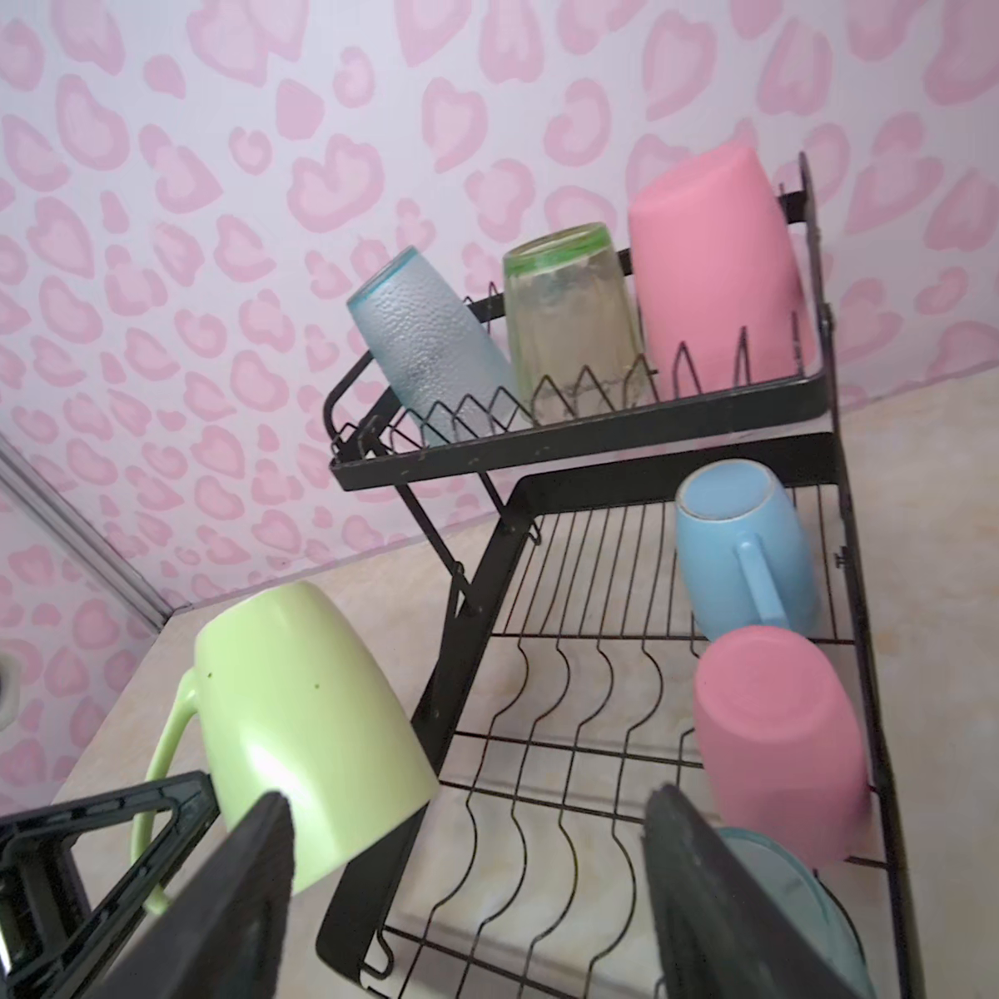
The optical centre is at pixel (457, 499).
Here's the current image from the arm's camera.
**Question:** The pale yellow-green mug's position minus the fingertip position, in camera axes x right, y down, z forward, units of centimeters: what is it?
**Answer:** -6.9, 1.7, 12.2

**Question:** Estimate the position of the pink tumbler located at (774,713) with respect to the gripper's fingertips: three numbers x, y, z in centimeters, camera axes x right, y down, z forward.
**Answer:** 13.9, 3.6, 15.2

